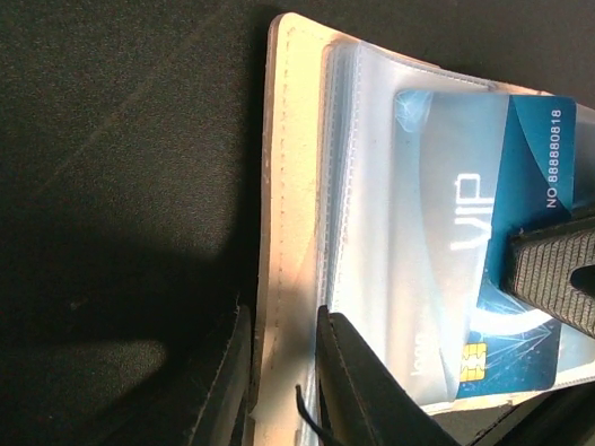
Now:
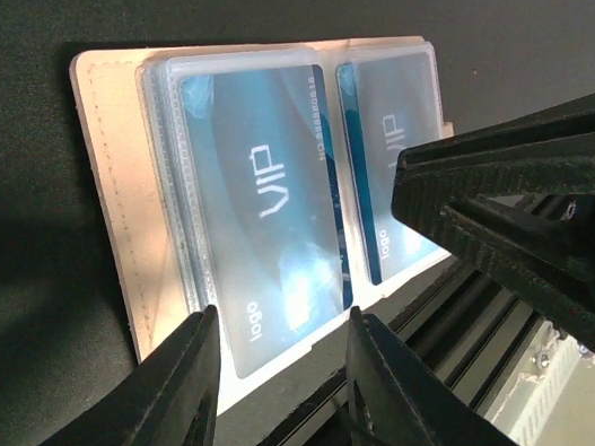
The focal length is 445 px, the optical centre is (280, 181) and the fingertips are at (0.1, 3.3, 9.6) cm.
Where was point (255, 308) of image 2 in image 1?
[423, 342]
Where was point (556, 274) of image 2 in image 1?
out of view
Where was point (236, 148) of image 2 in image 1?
[441, 170]
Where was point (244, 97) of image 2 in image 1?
[464, 124]
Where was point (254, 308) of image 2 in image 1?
[422, 341]
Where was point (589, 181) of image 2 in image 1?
out of view
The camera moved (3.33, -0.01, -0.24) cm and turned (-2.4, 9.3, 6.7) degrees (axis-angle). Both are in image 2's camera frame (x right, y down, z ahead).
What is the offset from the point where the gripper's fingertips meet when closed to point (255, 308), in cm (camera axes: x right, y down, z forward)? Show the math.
Same point in image 1: (423, 342)
Lens distortion: small
Corrected for the turn = (423, 342) rotated by (2.4, -9.3, -6.7) degrees = (361, 303)
Parallax in x = 361 - 255 = 106 px
Pixels from centre = 361 - 280 = 81 px
Depth = (focal length * move right - pixels from centre * move ahead) / parallax = (445 * 3.33 - 81 * (-0.24)) / 106 = (1481.85 - (-19.44)) / 106 = 1501.29 / 106 = 14.2 cm
Right of the camera = (x - centre x) * depth / focal length = (255 - 280) * 14.2 / 445 = -0.8 cm
Down from the camera = (y - centre y) * depth / focal length = (308 - 181) * 14.2 / 445 = 4.1 cm
Offset = (right, down, depth) - fingertips = (-0.8, 4.1, 14.2) - (0.1, 3.3, 9.6) = (-0.9, 0.8, 4.6) cm
Is that point where the fingertips would close? no
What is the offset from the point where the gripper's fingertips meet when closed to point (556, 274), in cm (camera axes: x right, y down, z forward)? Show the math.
Same point in image 1: out of view, so can't triangulate
Depth by eye ~ 12.4 cm
Right of the camera = (x - centre x) * depth / focal length = (556 - 280) * 12.4 / 445 = 7.7 cm
Down from the camera = (y - centre y) * depth / focal length = (274 - 181) * 12.4 / 445 = 2.6 cm
Offset = (right, down, depth) - fingertips = (7.7, 2.6, 12.4) - (0.1, 3.3, 9.6) = (7.6, -0.7, 2.8) cm
Is that point where the fingertips would close? no
